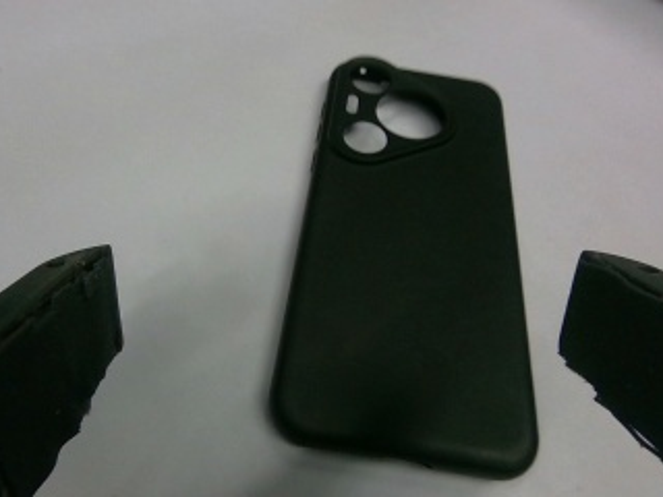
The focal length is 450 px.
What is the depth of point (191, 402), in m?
0.134
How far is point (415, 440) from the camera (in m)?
0.123
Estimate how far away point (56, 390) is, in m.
0.069
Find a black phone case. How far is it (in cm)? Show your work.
Location: (409, 280)
Opposite edges: (300, 245), (520, 282)
Apparent size = sqrt((520 - 300)**2 + (282 - 245)**2) = 223 px
Physical size ~ 7.5 cm
Depth = focal length * physical size / apparent size = 450 * 7.5 / 223 = 15.1 cm
